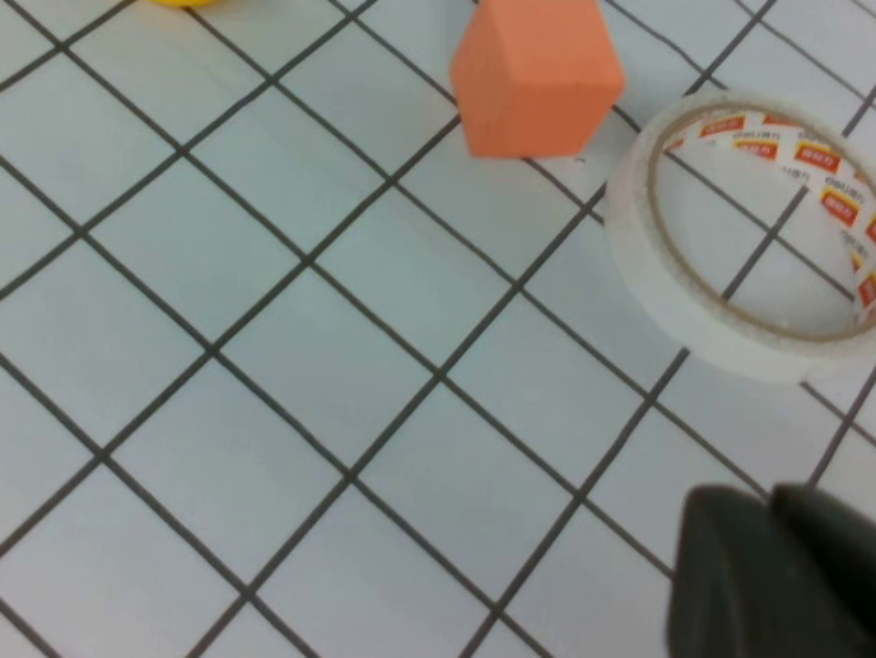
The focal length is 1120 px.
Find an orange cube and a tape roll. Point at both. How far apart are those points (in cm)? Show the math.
Orange cube: at (535, 71), depth ≈ 32.3 cm
Tape roll: at (727, 335), depth ≈ 32.2 cm
Offset in the image plane ≈ 9.3 cm
Depth offset = 32.3 - 32.2 = 0.1 cm
Straight-line distance = √(offset in the image plane² + depth offset²) = √(9.3² + 0.1²) = 9.3 cm
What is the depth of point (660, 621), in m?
0.293
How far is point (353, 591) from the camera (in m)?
0.277
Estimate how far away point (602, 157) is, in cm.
36.3
